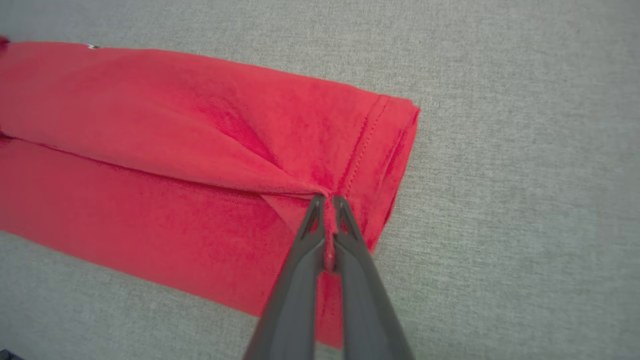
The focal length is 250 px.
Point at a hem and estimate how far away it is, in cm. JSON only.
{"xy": [368, 140], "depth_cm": 11.6}
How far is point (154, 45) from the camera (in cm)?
18.4
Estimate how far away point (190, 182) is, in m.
0.14
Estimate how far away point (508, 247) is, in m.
0.12
